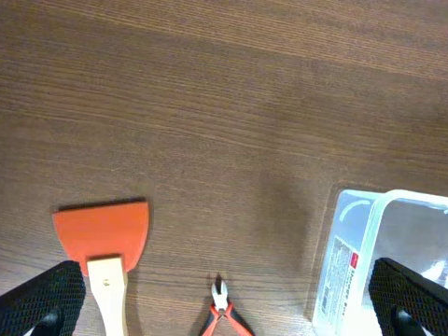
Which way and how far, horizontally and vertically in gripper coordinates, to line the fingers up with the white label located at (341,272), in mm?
104 mm right, then 137 mm down.
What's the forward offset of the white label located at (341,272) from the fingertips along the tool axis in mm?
Approximately 138 mm.
